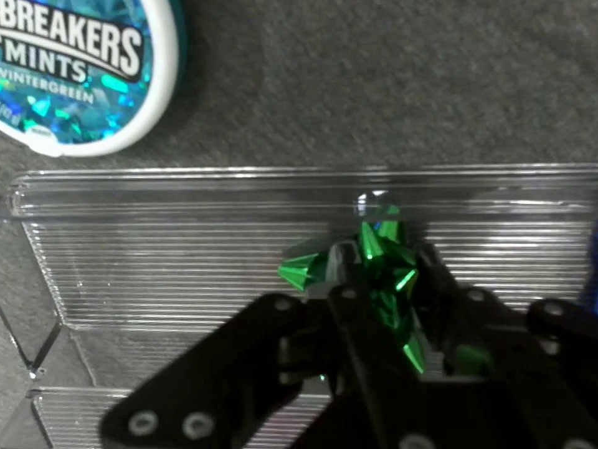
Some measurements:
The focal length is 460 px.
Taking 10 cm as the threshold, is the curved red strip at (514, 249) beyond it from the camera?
not in view
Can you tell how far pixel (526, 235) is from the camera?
17.4 cm
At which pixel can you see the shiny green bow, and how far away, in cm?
(393, 261), 15.9 cm
